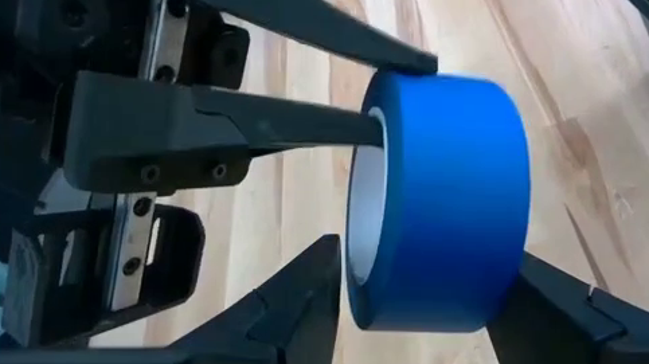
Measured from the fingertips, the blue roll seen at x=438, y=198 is 3.6 cm away.
